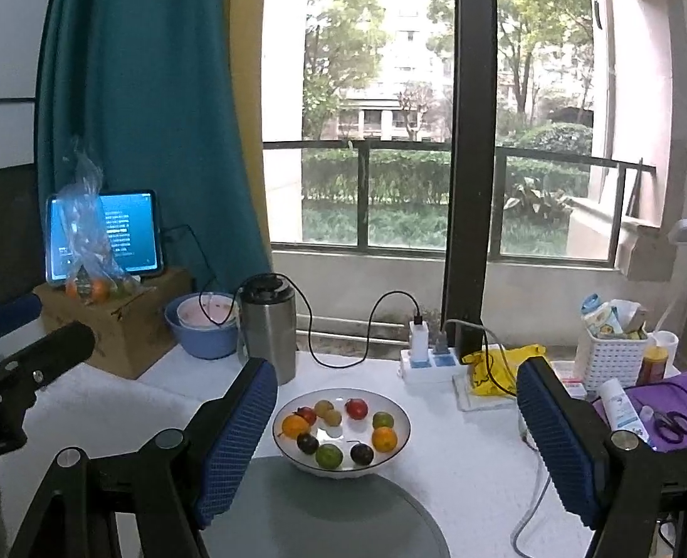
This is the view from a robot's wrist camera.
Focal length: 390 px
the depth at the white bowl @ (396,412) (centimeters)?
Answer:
50.2 cm
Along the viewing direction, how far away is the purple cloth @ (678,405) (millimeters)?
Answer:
364 mm
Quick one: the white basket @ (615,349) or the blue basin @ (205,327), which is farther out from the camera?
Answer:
the blue basin
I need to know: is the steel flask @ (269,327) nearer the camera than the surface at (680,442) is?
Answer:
no
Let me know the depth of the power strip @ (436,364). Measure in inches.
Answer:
24.1 in
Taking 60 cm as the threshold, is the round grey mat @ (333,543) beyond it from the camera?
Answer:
no
